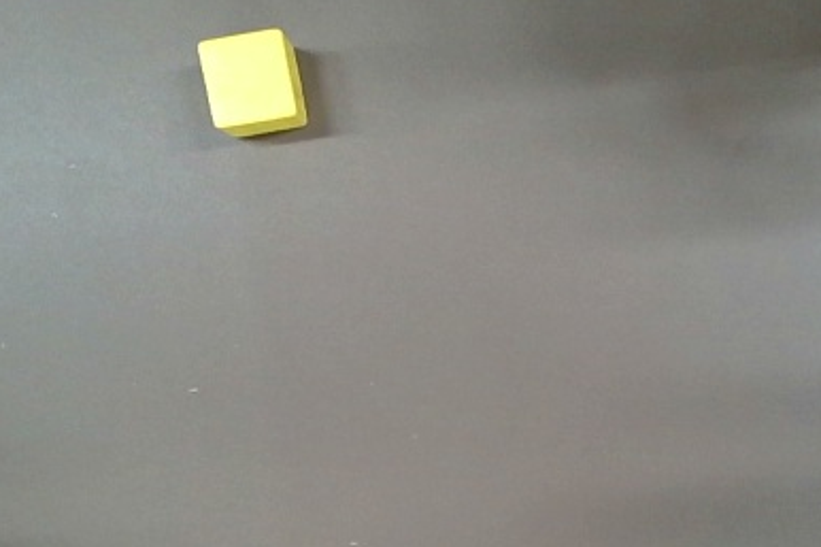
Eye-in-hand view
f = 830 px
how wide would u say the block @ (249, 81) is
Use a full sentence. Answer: Measured across, the block @ (249, 81) comes to 5.5 cm.
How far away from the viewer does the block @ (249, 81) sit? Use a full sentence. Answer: The photo places the block @ (249, 81) at a depth of 47.2 cm.
